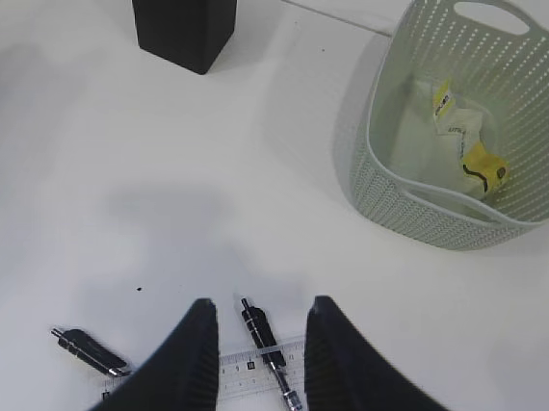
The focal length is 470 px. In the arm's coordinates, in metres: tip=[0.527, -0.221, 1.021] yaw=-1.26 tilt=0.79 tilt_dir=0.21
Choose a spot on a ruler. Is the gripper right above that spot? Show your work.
Ruler: pixel (253, 363)
Spot straight below the gripper: (223, 363)
Gap right in the picture: about 0.022 m
Gap up in the picture: about 0.000 m
Picture right, in the arm's axes = (cos(yaw), sin(yaw)) = (cos(-1.26), sin(-1.26)) = (0.306, -0.952)
Picture up, in the arm's axes = (-sin(yaw), cos(yaw)) = (0.952, 0.306)
Move = gap right * picture right + gap up * picture up = 0.022 * (0.306, -0.952) + 0.000 * (0.952, 0.306) = (0.007, -0.021) m
New position = tip + move = (0.527, -0.221) + (0.007, -0.021) = (0.534, -0.242) m
Distance to move = sqrt(0.007^2 + (-0.021)^2) = 0.022 m
Lined up (within 0.02 m)? 0.022 >= 0.02, so no
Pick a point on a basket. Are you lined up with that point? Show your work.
Basket: pixel (407, 207)
Spot straight below the gripper: (223, 363)
Gap right in the picture: about 0.134 m
Gap up in the picture: about 0.106 m
Picture right, in the arm's axes = (cos(yaw), sin(yaw)) = (cos(-1.26), sin(-1.26)) = (0.306, -0.952)
Picture up, in the arm's axes = (-sin(yaw), cos(yaw)) = (0.952, 0.306)
Move = gap right * picture right + gap up * picture up = 0.134 * (0.306, -0.952) + 0.106 * (0.952, 0.306) = (0.142, -0.095) m
New position = tip + move = (0.527, -0.221) + (0.142, -0.095) = (0.669, -0.316) m
Distance to move = sqrt(0.142^2 + (-0.095)^2) = 0.171 m
Lined up (within 0.02 m)? 0.171 >= 0.02, so no
